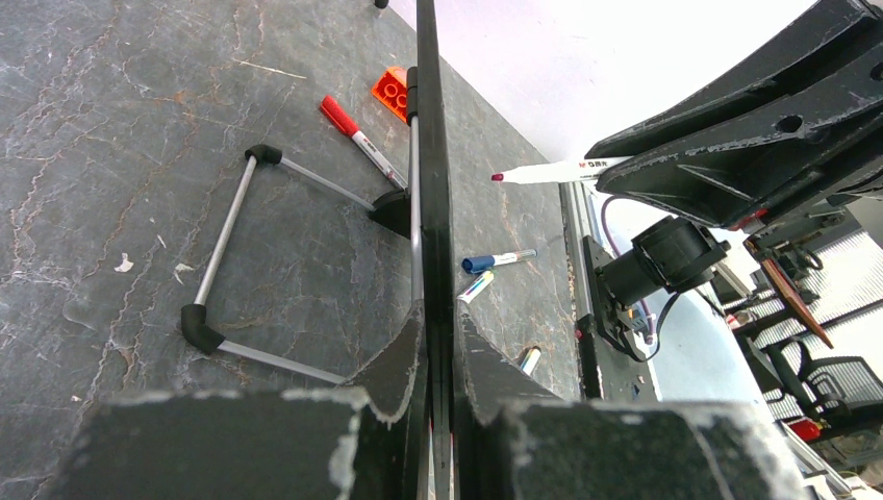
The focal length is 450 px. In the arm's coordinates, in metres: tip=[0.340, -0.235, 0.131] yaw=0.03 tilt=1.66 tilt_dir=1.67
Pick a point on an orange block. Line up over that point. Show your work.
Orange block: pixel (390, 88)
Going straight down, the gripper lands at: (285, 436)
Gap right in the picture ≈ 0.011 m
Gap up in the picture ≈ 0.369 m
Picture right, in the arm's axes = (cos(yaw), sin(yaw)) = (cos(0.03), sin(0.03)) = (1.000, 0.030)
Picture up, in the arm's axes = (-sin(yaw), cos(yaw)) = (-0.030, 1.000)
Move = gap right · picture right + gap up · picture up = 0.011 · (1.000, 0.030) + 0.369 · (-0.030, 1.000) = (0.000, 0.369) m
New position = tip + move = (0.340, -0.235) + (0.000, 0.369) = (0.340, 0.134) m
Length of the move = √(0.000² + 0.369²) = 0.369 m
Lined up to begin with (within 0.02 m)? 0.369 ≥ 0.02, so no
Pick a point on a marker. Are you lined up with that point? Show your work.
Marker: pixel (329, 108)
Going straight down, the gripper lands at: (285, 436)
Gap right in the picture ≈ -0.038 m, ignoring height (the point only appears right of the landing spot because of the viewpoint)
Gap up in the picture ≈ 0.275 m
Picture right, in the arm's axes = (cos(yaw), sin(yaw)) = (cos(0.03), sin(0.03)) = (1.000, 0.030)
Picture up, in the arm's axes = (-sin(yaw), cos(yaw)) = (-0.030, 1.000)
Move = gap right · picture right + gap up · picture up = -0.038 · (1.000, 0.030) + 0.275 · (-0.030, 1.000) = (-0.046, 0.274) m
New position = tip + move = (0.340, -0.235) + (-0.046, 0.274) = (0.294, 0.039) m
Length of the move = √((-0.046)² + 0.274²) = 0.278 m
Lined up (within 0.02 m)? 0.278 ≥ 0.02, so no
